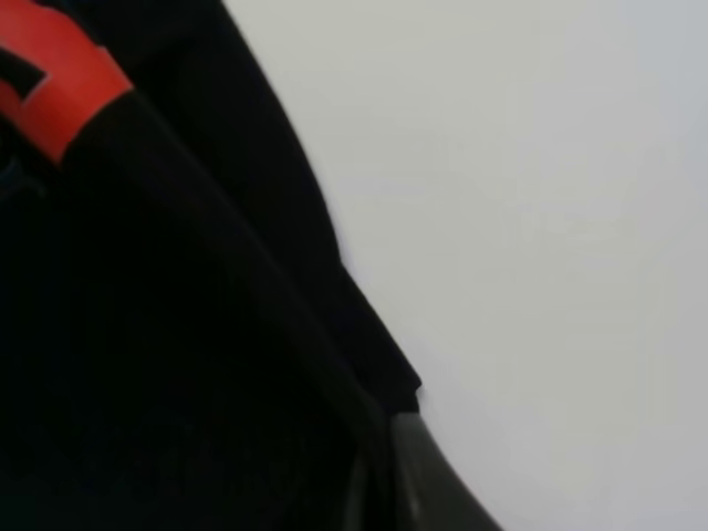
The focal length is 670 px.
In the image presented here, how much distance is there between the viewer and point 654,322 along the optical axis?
31.6cm

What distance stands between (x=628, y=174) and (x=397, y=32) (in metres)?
0.129

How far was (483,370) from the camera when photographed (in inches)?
10.74

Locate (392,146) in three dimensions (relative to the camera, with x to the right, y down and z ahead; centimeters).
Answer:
(1.3, -4.5, 25.2)

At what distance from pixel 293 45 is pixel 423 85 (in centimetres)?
5.3

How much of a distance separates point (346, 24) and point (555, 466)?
20.0 centimetres

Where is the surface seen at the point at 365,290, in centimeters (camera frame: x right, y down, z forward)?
(0.3, 0.8, 24.8)

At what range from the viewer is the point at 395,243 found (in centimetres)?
25.3

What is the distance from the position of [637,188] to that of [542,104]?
0.065m

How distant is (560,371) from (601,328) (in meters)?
0.029

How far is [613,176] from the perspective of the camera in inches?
11.91

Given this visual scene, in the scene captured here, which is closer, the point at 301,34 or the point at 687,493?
the point at 301,34

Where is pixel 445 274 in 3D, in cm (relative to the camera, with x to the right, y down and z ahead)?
(3.5, 0.3, 26.3)

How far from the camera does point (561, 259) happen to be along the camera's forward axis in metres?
0.291

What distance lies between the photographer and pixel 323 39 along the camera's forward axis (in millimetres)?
239

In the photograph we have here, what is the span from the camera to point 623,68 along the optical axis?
30.3 cm

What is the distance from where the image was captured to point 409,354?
0.256 m

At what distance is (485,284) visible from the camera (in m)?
0.272
